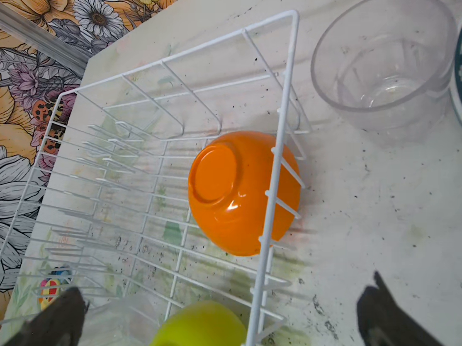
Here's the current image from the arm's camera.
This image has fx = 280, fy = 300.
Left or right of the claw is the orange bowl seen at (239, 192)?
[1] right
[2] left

[1]

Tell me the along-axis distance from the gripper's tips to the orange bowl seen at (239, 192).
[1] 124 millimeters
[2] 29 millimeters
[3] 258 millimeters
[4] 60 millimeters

[1]

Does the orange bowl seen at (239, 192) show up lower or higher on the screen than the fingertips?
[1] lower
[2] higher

[2]

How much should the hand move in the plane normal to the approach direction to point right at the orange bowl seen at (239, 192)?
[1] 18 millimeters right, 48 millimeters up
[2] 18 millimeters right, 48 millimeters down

[2]

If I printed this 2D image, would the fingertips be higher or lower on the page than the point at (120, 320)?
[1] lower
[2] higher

[2]

